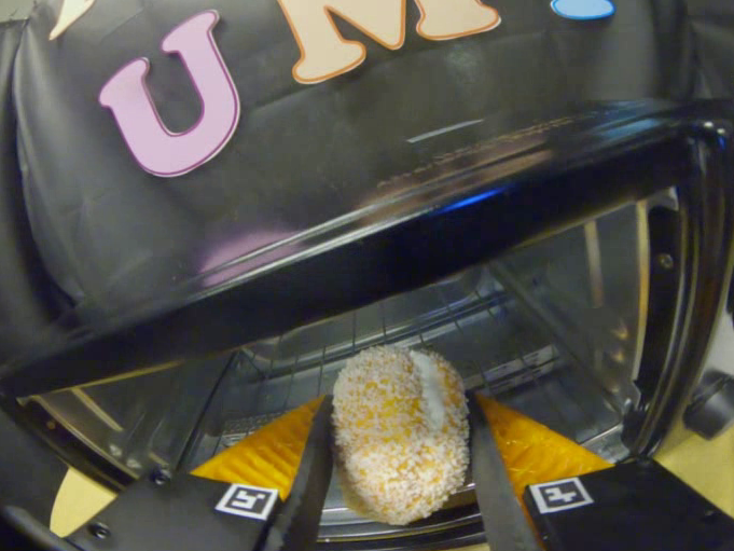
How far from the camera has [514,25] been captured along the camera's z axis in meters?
0.395

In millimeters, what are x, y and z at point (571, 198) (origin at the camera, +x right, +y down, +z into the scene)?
(37, -16, 55)

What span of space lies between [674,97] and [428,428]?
32.04 inches

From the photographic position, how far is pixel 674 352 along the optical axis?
0.255 ft

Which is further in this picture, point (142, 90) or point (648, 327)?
point (142, 90)

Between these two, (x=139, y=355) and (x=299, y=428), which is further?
(x=299, y=428)

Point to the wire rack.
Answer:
(395,318)

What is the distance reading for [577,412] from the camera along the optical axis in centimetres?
16.9

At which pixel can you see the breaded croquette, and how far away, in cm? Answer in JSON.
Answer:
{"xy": [400, 448], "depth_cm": 10.3}

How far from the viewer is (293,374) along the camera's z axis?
0.975 feet

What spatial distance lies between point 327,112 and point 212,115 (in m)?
0.200

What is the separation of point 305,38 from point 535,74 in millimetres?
379

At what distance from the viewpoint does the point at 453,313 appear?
0.306 metres

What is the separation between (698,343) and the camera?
69 millimetres

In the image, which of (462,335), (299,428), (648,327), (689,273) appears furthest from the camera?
(462,335)

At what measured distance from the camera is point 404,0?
388 millimetres

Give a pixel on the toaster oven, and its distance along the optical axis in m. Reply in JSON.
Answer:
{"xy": [675, 216], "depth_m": 0.060}

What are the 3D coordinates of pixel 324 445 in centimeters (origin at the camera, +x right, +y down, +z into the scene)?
(-1.6, 6.9, 11.1)

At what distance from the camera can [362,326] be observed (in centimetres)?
32.0

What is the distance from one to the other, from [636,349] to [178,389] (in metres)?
0.251
